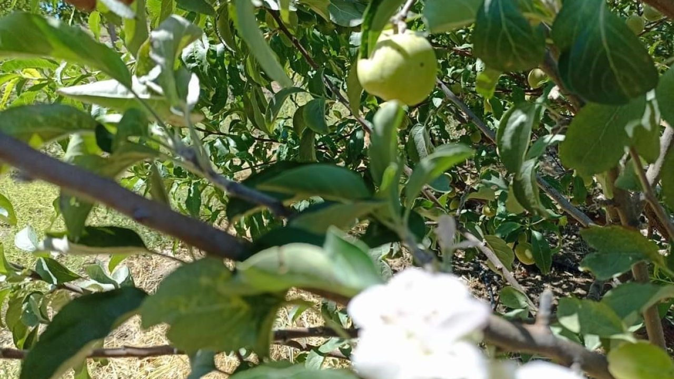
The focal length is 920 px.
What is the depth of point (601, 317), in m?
0.449
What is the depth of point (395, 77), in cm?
52.4
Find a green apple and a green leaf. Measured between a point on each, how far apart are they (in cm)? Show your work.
Green apple: pixel (399, 69), depth ≈ 52.2 cm
Green leaf: pixel (127, 99), depth ≈ 49.3 cm
Difference in the image plane ≈ 15.0 cm
Depth difference = 52.2 − 49.3 = 2.9 cm
Straight-line distance = √(difference in the image plane² + depth difference²) = √(15.0² + 2.9²) = 15.3 cm
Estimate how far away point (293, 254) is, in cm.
36.1
